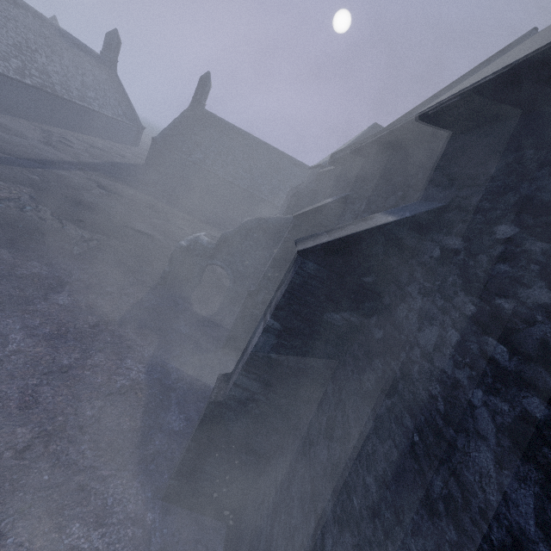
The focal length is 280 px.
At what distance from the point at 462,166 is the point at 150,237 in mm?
14084

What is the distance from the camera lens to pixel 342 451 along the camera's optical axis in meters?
2.71

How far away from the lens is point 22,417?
4715 mm

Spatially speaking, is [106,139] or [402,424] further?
[106,139]

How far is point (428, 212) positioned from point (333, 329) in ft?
5.59

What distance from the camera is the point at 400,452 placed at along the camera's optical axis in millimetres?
2066

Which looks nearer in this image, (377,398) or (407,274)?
(377,398)

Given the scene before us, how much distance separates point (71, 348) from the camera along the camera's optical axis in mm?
6328

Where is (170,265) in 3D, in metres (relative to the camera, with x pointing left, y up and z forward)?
(4.03, 0.38, 10.52)

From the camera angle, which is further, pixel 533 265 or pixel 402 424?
pixel 402 424

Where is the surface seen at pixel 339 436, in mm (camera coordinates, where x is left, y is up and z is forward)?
(-667, -1670, 2865)

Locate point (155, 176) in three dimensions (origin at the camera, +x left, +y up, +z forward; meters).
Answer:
(12.87, 10.65, 29.52)

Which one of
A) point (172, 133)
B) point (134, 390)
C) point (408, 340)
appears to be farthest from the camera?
point (172, 133)

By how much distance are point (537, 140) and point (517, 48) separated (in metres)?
9.59

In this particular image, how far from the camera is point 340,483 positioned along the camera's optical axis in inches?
99.6

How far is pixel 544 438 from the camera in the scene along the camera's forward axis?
133 centimetres

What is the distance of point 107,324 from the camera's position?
7.50 meters

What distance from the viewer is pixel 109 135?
120ft

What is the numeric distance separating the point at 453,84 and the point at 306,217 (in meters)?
8.38

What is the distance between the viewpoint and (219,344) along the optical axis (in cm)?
901

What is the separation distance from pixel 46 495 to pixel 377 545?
474cm

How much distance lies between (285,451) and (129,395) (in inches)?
154

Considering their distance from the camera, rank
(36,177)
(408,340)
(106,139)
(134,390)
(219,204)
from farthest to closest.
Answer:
(106,139)
(219,204)
(36,177)
(134,390)
(408,340)
